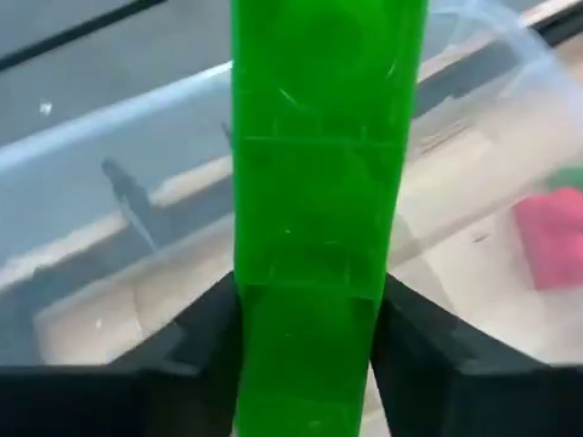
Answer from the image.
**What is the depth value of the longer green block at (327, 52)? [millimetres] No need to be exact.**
The camera is 70 millimetres from the longer green block at (327, 52).

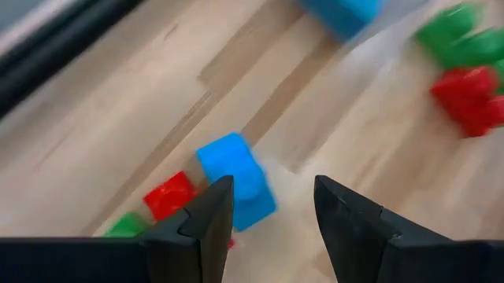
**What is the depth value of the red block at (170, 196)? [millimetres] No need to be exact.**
The camera is 161 millimetres from the red block at (170, 196).

